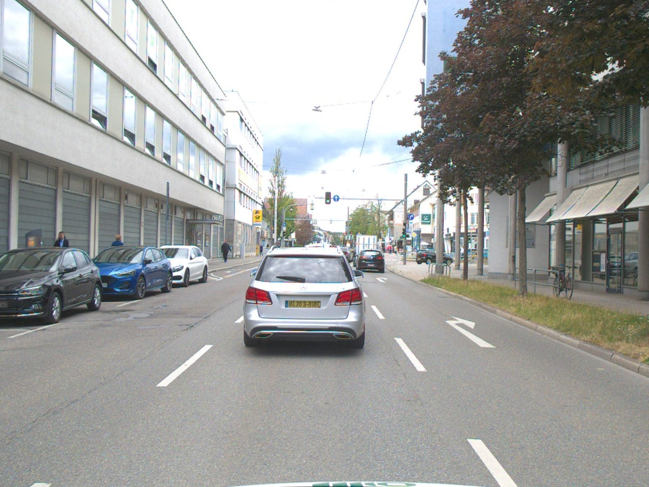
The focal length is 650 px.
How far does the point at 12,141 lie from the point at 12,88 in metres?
1.37

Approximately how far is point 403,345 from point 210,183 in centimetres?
4199

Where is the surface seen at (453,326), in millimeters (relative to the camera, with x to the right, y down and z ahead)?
(2596, 1600, 13177)

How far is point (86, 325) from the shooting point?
41.6 feet

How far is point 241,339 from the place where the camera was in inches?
425

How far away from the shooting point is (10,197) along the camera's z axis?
20058 mm

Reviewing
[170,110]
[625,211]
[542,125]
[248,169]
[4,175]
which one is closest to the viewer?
[542,125]

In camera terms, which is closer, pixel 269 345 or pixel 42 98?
pixel 269 345

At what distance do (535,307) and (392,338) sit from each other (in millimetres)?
5857

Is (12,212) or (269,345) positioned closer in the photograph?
(269,345)

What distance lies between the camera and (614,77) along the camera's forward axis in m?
13.2

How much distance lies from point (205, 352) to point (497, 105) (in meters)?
12.7

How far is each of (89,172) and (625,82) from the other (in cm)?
1870

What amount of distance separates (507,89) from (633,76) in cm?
502

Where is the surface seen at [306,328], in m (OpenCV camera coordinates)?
(-0.24, 1.08, 8.82)

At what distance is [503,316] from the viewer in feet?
51.6

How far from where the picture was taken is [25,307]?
40.1ft

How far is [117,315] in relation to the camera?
14317 mm

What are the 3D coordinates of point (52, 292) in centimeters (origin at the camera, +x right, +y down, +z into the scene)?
(-533, 92, 1289)

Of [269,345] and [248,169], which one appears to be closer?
[269,345]

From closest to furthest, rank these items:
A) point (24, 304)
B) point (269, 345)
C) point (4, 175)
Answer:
point (269, 345), point (24, 304), point (4, 175)

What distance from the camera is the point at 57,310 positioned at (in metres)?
12.9

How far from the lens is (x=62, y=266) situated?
44.7 ft
